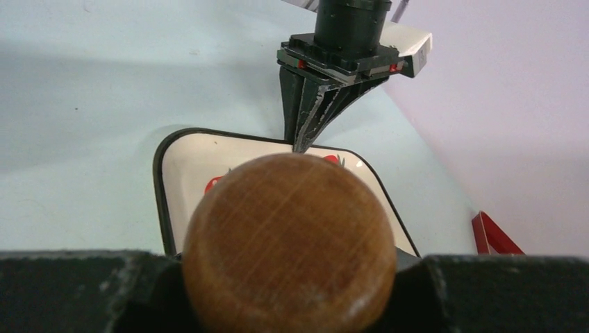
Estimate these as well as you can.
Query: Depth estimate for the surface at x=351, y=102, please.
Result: 0.288 meters
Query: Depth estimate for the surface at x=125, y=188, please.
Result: 0.186 meters
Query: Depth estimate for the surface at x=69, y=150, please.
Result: 0.177 meters
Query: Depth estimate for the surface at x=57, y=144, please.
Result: 0.175 meters
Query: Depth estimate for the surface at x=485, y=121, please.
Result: 0.570 meters
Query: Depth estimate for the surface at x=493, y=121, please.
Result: 0.562 meters
